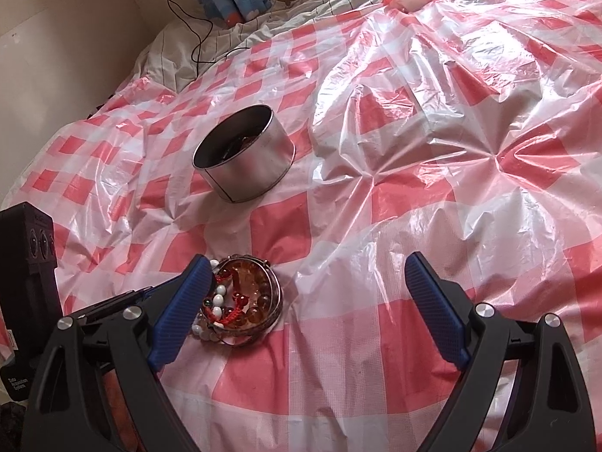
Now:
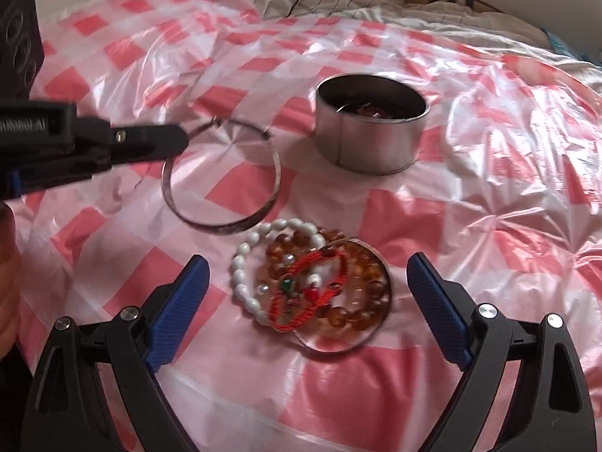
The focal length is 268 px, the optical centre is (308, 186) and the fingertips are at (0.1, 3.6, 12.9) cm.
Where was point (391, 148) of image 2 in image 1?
[259, 168]
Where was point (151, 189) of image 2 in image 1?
[130, 281]
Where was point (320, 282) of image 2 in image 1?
[222, 298]
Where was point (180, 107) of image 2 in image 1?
[134, 211]
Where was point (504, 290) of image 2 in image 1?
[366, 248]
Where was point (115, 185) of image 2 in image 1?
[111, 289]
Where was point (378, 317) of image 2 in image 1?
[268, 309]
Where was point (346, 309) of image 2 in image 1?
[245, 311]
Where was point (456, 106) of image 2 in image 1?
[325, 85]
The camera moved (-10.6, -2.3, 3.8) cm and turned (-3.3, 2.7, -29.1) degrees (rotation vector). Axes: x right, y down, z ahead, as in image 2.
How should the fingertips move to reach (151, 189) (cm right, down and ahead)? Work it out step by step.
Same point in image 1: (130, 281)
Lens distortion: too large to triangulate
Depth by eye ≈ 19.4 cm
Right of the camera ≈ -13.0 cm
Down from the camera ≈ 0.2 cm
From the fingertips = (right, down, depth) - fingertips = (-13.0, 0.2, 19.4) - (0.1, 3.6, 12.9) = (-13.1, -3.4, 6.5) cm
Between the fingers? no
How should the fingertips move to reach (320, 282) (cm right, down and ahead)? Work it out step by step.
Same point in image 1: (222, 298)
Lens distortion: too large to triangulate
Depth by eye ≈ 13.7 cm
Right of the camera ≈ 0.7 cm
Down from the camera ≈ 5.1 cm
From the fingertips = (right, down, depth) - fingertips = (0.7, 5.1, 13.7) - (0.1, 3.6, 12.9) = (0.6, 1.5, 0.8) cm
Between the fingers? maybe
